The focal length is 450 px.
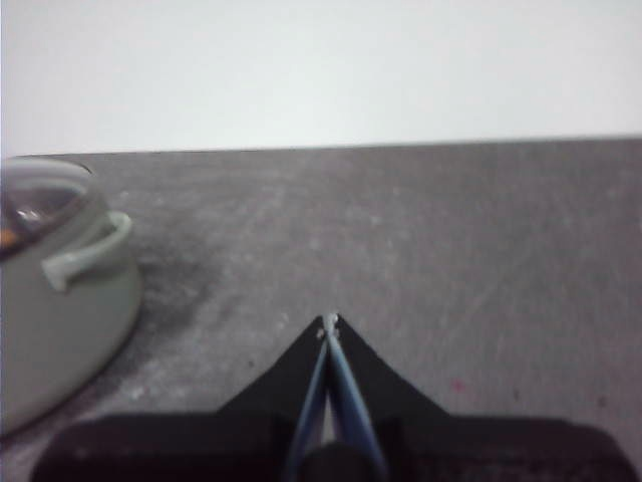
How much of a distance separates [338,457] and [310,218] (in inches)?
19.44

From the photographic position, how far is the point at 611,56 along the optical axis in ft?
2.124

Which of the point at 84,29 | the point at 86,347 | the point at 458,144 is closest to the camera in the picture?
the point at 86,347

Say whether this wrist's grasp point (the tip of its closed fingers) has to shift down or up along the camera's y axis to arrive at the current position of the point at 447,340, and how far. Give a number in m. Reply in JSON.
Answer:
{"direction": "down", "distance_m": 0.055}

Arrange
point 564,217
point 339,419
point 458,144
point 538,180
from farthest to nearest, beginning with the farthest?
point 458,144, point 538,180, point 564,217, point 339,419

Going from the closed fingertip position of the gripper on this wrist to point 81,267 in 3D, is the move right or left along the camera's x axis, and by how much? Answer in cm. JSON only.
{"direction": "left", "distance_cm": 16.2}

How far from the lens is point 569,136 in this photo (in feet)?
2.332

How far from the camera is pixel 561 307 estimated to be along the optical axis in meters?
0.379

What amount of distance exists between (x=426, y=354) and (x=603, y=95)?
0.552 m

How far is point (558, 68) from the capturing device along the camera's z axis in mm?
670

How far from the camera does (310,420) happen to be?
9.5 cm

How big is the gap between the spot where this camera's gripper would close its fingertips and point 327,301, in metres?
0.289

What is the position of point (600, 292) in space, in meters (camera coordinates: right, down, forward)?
(0.232, 0.045, 0.388)

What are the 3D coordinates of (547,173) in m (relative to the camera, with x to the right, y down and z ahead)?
(0.290, -0.088, 0.605)

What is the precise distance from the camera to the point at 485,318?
377 mm

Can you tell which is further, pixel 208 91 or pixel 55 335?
pixel 208 91

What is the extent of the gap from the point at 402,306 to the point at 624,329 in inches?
6.71

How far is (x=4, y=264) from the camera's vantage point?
0.276 meters

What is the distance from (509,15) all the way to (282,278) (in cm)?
51.1

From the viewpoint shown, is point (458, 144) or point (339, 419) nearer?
point (339, 419)

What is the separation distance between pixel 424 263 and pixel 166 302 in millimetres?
261

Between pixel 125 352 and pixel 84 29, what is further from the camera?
pixel 84 29

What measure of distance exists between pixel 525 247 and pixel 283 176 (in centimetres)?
38.0

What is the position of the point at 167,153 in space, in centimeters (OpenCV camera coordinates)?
(-31.1, -16.6, 87.1)

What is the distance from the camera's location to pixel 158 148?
2.936 ft

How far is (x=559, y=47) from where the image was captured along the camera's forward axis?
0.657m

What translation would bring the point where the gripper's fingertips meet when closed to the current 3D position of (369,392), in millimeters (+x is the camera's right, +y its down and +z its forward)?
(8, 3, -48)
